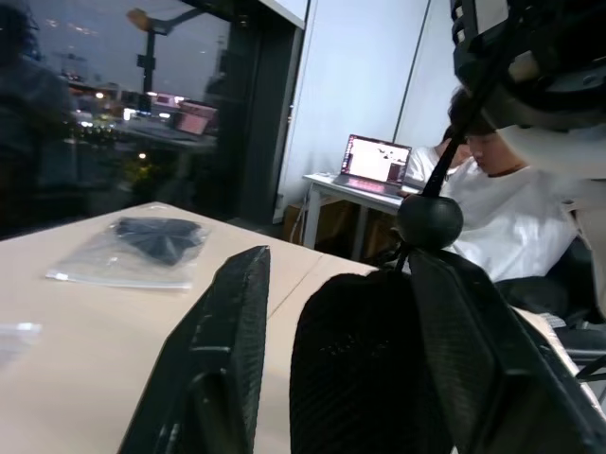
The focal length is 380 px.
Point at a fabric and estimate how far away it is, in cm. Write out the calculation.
Location: (518, 232)
Edge pixels: (506, 176), (515, 277)
Span in pixels = sqrt((515 - 506)^2 + (277 - 176)^2) = 101 px
Physical span ≈ 27.0 cm
Distance from the camera = focal length * physical span / span in pixels = 380 * 27.0 / 101 = 101.6 cm
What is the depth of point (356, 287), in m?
0.116
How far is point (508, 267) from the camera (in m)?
0.970
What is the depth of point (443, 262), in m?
0.086
